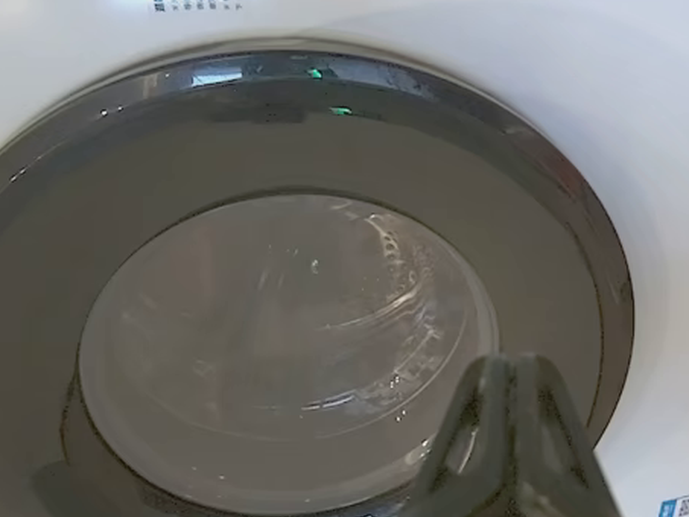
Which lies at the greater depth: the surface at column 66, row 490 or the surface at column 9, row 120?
The surface at column 66, row 490.

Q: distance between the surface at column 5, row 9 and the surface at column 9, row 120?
0.061m.

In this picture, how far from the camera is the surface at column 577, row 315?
0.534m.

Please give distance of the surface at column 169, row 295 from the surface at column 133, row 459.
0.143m.

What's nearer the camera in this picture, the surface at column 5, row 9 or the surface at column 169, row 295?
The surface at column 5, row 9.

